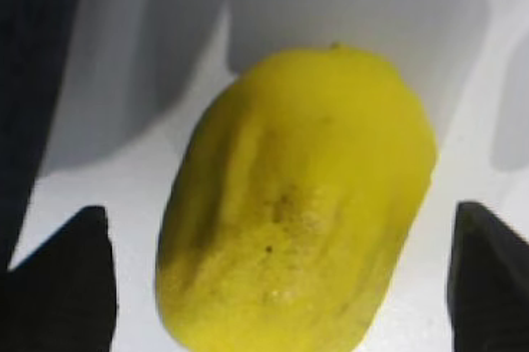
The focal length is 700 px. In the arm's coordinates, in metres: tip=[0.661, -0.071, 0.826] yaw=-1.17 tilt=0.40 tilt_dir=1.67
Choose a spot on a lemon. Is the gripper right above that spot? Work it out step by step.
Lemon: pixel (293, 237)
Where the gripper would land: (276, 252)
Error right in the picture ≈ 0.005 m
Error up in the picture ≈ 0.006 m
Picture right, in the arm's axes = (cos(yaw), sin(yaw)) = (cos(-1.17), sin(-1.17)) = (0.390, -0.921)
Picture up, in the arm's axes = (-sin(yaw), cos(yaw)) = (0.921, 0.390)
Move = error right × picture right + error up × picture up = 0.005 × (0.390, -0.921) + 0.006 × (0.921, 0.390) = (0.007, -0.002) m
Target = tip + move = (0.661, -0.071) + (0.007, -0.002) = (0.668, -0.073) m
Distance to move = √(0.007² + (-0.002)²) = 0.007 m
Lined up (within 0.02 m)? 0.007 < 0.02, so yes
